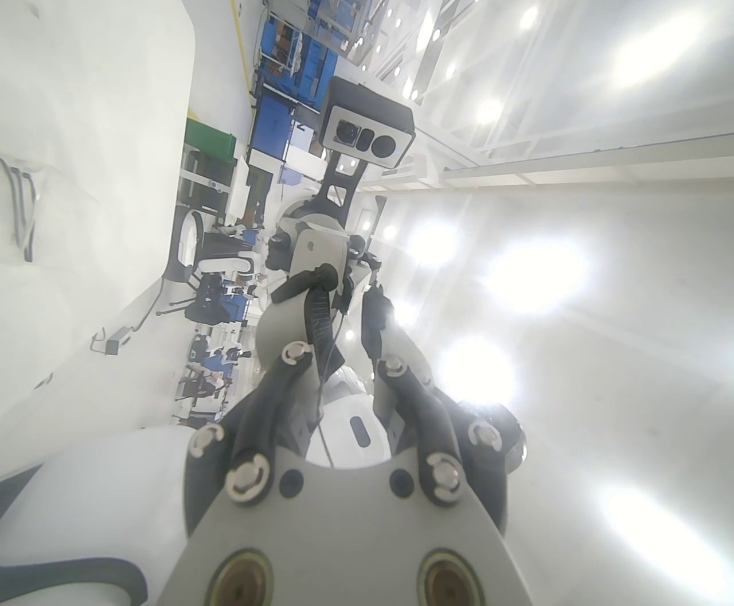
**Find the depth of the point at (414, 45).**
Roughly 22.7 ft.

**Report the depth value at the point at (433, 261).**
Depth: 26.4 ft.

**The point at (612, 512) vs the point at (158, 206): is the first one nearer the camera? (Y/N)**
N

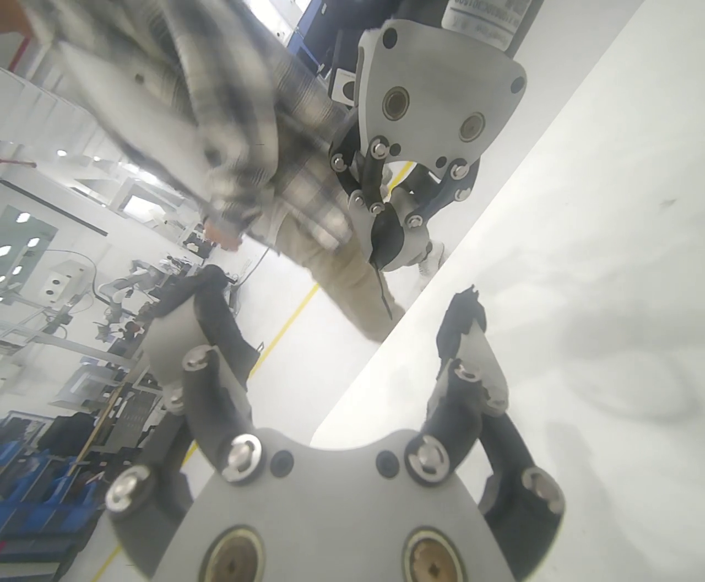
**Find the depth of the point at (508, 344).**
Roughly 0.9 ft.

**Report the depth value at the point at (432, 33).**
Depth: 0.3 ft.

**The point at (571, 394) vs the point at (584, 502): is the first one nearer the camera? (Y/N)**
N

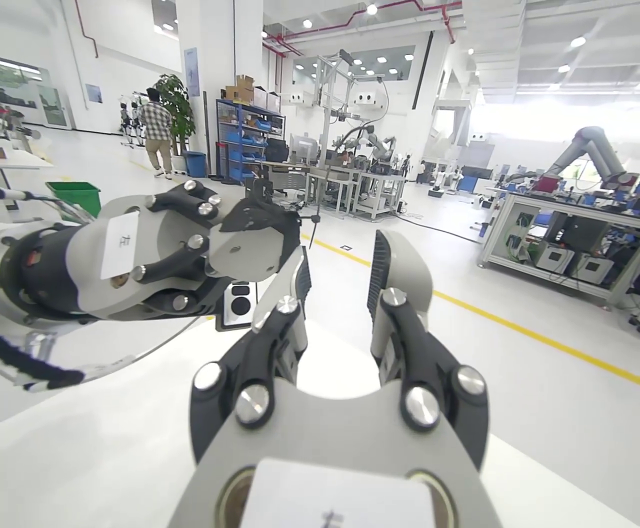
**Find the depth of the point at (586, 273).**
Roughly 7.5 ft.

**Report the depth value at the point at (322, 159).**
Depth: 14.1 ft.

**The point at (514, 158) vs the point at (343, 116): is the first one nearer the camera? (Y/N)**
N

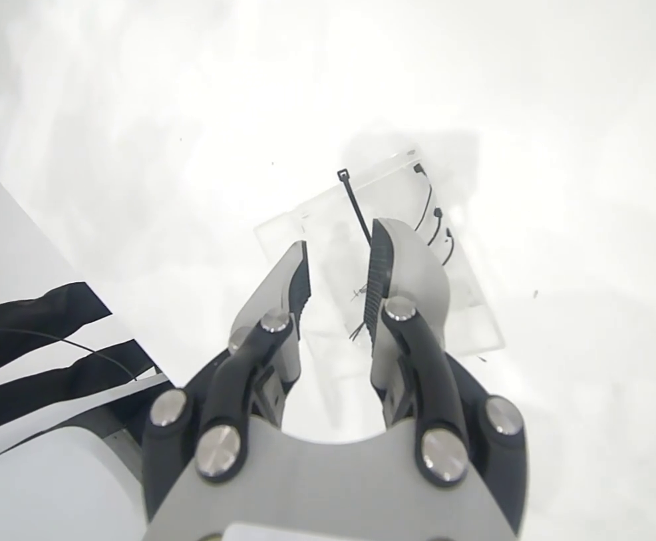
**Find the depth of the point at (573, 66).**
Roughly 0.4 ft.

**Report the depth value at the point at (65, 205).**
Depth: 0.9 ft.

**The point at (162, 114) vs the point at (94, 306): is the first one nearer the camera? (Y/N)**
Y

